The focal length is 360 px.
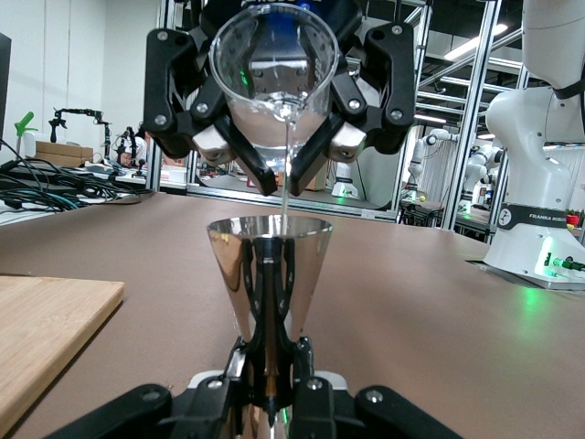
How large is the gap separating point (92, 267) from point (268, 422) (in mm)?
413

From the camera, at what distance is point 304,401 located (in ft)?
0.351

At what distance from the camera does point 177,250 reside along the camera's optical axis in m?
0.591

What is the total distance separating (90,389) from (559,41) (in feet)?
2.208

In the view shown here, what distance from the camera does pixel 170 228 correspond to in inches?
30.01

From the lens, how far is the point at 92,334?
0.943 ft

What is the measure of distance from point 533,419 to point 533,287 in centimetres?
51.1

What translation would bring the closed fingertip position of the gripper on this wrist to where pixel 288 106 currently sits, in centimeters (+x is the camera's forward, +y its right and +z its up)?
(1.8, 0.7, 12.2)

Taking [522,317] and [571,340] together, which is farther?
[522,317]

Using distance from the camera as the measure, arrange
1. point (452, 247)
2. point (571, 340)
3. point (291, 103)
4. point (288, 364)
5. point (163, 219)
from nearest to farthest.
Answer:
point (288, 364)
point (291, 103)
point (571, 340)
point (163, 219)
point (452, 247)

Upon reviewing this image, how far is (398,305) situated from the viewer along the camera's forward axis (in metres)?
0.473

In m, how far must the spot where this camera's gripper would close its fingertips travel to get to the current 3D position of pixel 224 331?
0.183

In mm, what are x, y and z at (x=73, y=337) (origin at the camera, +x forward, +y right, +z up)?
(255, -161, -83)

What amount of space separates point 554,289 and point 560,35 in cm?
46.0

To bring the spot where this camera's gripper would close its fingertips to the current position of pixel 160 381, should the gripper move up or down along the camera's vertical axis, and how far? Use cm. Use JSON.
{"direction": "down", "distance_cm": 4.8}

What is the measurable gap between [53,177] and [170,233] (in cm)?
53.4

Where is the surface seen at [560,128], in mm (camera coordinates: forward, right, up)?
(633, 479, 171)

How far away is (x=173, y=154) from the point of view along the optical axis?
0.216 metres

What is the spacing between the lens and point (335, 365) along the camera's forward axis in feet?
0.988

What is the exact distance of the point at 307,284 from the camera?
0.122 m

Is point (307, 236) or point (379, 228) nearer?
point (307, 236)

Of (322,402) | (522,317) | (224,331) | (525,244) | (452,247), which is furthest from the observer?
(452,247)

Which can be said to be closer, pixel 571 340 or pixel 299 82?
pixel 299 82

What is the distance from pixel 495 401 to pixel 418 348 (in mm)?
84

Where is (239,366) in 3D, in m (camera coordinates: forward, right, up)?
(0.133, -0.021, -0.054)

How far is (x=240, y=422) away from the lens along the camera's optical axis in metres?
0.132

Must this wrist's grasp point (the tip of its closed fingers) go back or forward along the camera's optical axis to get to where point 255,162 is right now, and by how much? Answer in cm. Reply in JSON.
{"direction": "forward", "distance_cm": 3.2}
